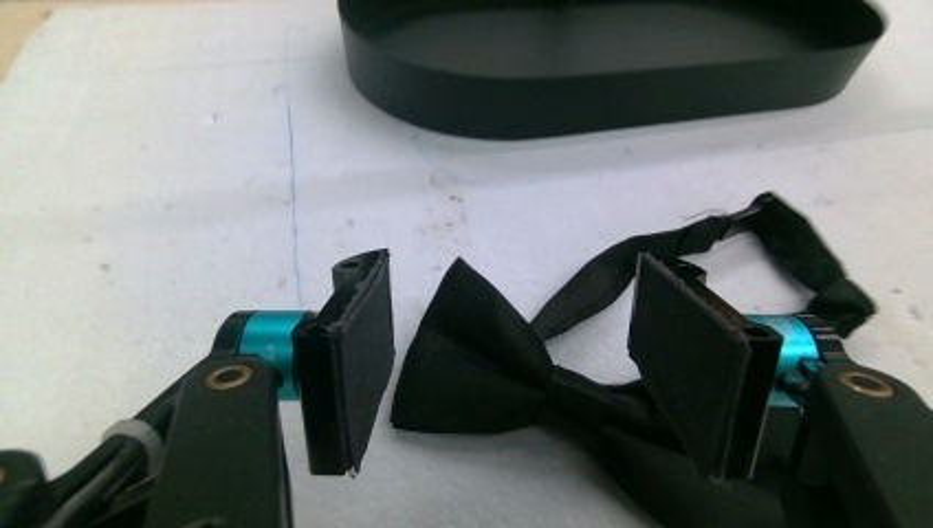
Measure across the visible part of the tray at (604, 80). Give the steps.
Physical size ≈ 25.2 cm
Edge pixels: (348, 69), (854, 69)
Apparent size = 854 - 348 = 506 px
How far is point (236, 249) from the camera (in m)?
0.165
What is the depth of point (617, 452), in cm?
11.3
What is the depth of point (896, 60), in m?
0.291
